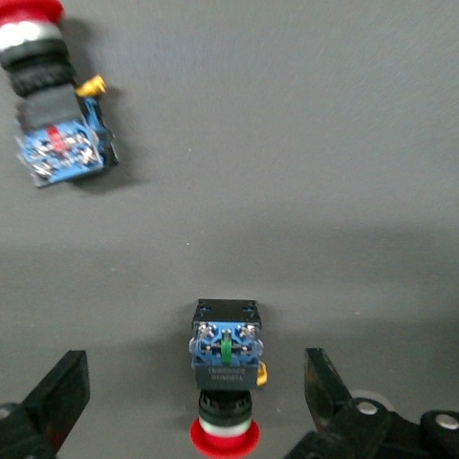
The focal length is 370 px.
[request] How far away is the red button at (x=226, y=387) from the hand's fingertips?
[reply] 1.2 inches
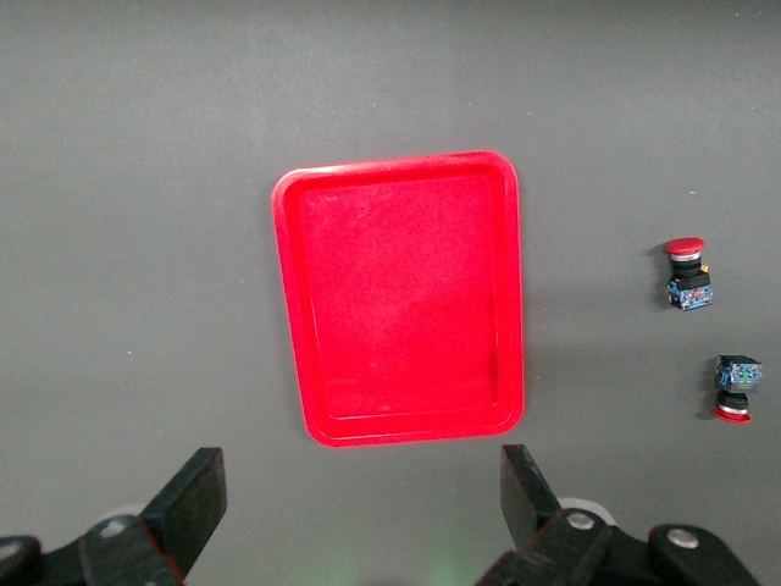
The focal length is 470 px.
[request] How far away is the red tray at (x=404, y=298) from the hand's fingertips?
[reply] 15.9 inches
